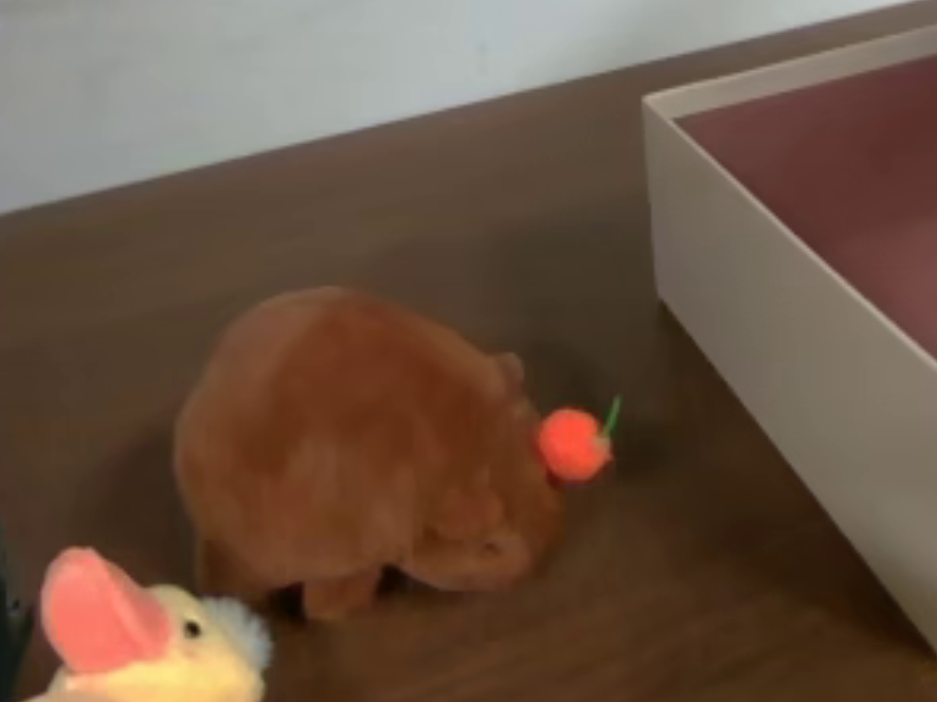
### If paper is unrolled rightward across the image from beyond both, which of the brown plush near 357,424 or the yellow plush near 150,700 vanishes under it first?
The yellow plush.

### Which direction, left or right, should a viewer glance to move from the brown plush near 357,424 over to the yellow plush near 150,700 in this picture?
Left.

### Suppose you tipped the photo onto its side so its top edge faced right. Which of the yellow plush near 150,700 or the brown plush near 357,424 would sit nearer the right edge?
The brown plush.

